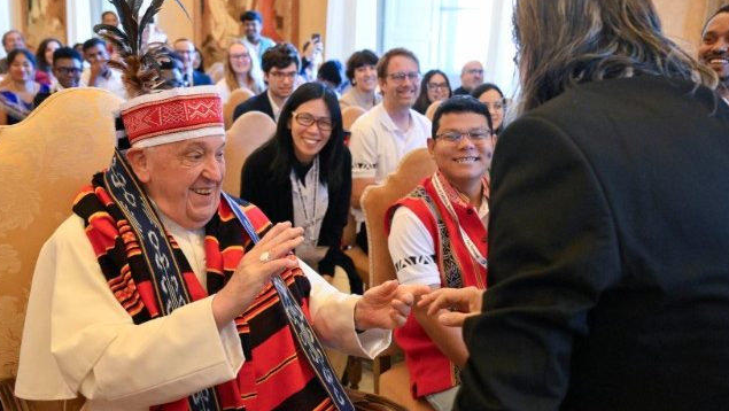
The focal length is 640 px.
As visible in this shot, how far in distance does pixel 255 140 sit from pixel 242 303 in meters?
2.18

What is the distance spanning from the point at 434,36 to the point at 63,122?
607 cm

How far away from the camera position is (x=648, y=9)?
3.57 ft

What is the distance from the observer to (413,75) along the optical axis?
4031 millimetres

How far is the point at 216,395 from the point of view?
1563mm

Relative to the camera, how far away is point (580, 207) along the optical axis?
2.89 feet

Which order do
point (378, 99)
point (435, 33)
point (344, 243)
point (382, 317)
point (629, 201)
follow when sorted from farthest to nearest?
point (435, 33) > point (378, 99) > point (344, 243) > point (382, 317) > point (629, 201)

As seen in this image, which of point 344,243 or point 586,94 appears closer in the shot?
point 586,94

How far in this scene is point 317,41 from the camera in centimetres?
697

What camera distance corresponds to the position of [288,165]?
3.07m

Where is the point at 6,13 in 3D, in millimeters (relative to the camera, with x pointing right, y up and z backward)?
(-9701, 5208, -17017)

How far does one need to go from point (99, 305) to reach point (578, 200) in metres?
1.10

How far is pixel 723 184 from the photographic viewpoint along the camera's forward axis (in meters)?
0.97

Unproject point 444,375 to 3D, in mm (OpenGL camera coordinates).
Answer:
(249, -529, -2022)

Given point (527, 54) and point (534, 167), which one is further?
point (527, 54)

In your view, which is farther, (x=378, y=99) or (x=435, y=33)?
(x=435, y=33)

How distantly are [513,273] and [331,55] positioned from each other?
7383 millimetres

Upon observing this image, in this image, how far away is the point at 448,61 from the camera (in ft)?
24.1

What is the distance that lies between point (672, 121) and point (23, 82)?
19.1 feet

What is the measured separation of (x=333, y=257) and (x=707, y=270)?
7.60 feet

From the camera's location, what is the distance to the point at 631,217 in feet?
2.93

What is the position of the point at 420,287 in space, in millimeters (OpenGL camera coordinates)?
(138, -201, -1593)

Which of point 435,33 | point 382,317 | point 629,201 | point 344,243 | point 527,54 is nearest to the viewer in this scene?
point 629,201
